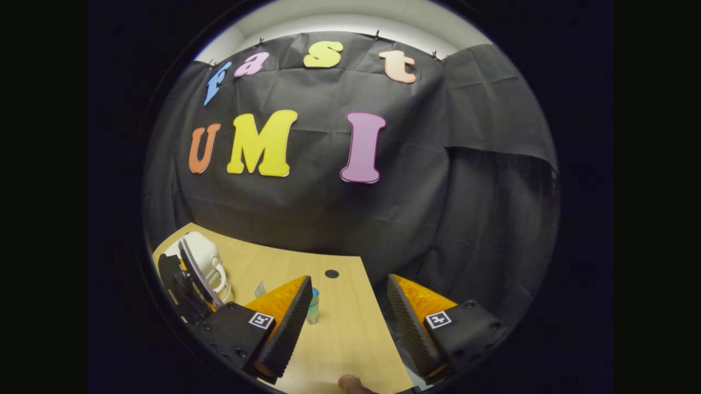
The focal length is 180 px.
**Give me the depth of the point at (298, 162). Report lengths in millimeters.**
about 669 mm

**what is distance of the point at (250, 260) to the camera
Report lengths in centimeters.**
about 63.6 cm

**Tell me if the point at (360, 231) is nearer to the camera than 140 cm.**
yes

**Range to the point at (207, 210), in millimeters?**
about 692 mm

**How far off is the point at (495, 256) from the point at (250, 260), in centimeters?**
about 98.9 cm

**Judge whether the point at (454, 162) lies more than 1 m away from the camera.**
no

